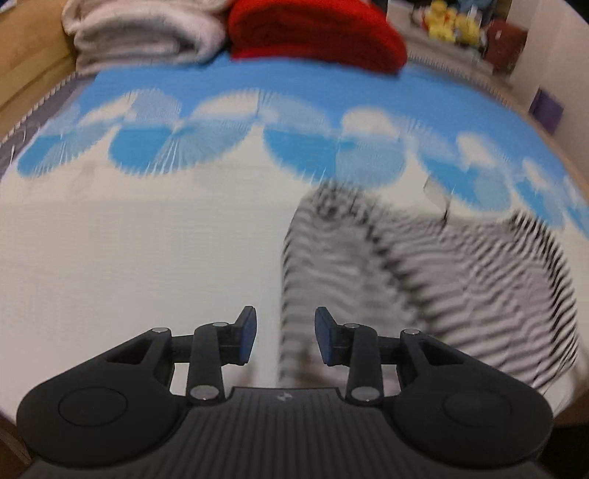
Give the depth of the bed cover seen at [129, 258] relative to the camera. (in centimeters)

30.2 centimetres

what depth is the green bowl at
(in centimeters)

I can't tell, because I don't see any green bowl.

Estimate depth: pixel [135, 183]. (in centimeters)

37.5 centimetres

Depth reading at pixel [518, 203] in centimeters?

46.2 centimetres

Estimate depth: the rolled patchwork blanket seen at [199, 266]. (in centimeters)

I can't find the rolled patchwork blanket in this picture.

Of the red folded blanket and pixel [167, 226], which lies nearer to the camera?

pixel [167, 226]

